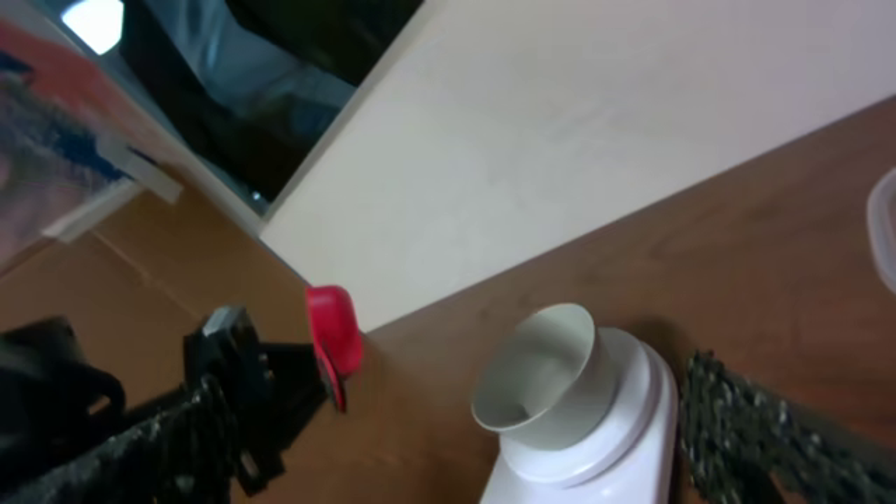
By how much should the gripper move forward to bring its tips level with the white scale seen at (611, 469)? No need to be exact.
14 cm

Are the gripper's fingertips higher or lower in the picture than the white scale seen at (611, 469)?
higher

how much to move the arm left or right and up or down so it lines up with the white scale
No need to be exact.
right: 11 cm; down: 19 cm

